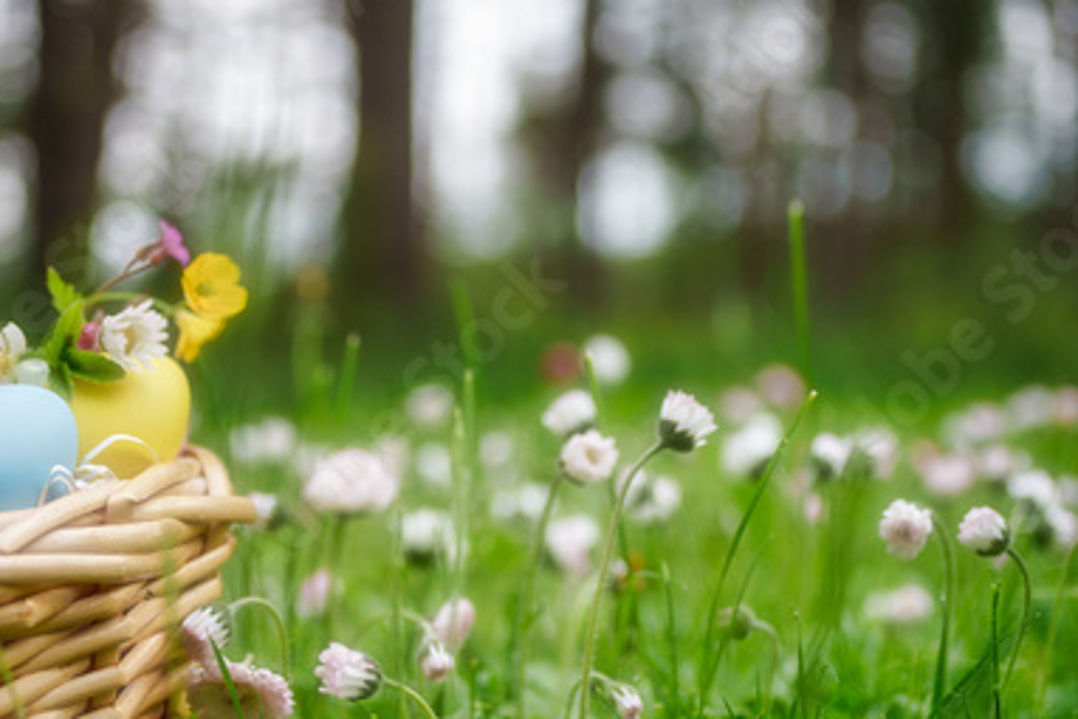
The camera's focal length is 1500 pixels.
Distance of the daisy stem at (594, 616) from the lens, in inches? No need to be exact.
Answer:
15
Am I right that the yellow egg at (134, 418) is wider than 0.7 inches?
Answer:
Yes
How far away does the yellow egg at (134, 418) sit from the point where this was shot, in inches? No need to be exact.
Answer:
18
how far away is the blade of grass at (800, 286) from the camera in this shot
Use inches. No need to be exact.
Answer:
18
